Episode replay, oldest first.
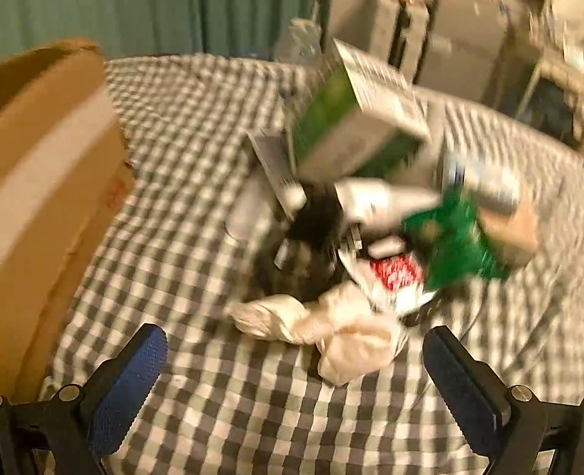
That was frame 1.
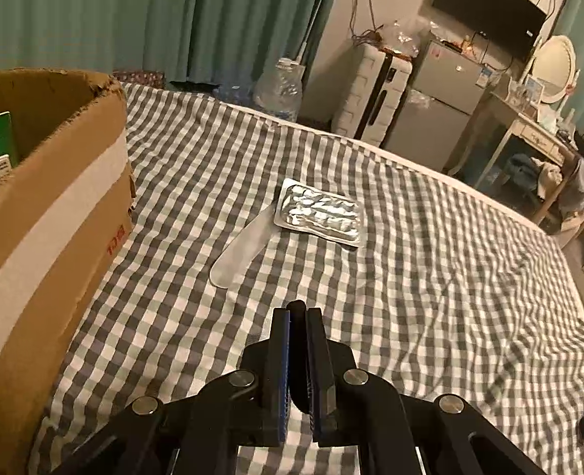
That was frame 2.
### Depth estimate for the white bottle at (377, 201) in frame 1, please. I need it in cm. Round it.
approximately 22 centimetres

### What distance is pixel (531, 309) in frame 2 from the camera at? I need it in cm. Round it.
approximately 32 centimetres

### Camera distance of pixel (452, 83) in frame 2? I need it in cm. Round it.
approximately 133 centimetres

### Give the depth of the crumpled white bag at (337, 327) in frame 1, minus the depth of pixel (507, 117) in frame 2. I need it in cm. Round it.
-120 centimetres

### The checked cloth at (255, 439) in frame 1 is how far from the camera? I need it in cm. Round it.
approximately 15 centimetres

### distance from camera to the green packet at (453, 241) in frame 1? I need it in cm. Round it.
approximately 20 centimetres

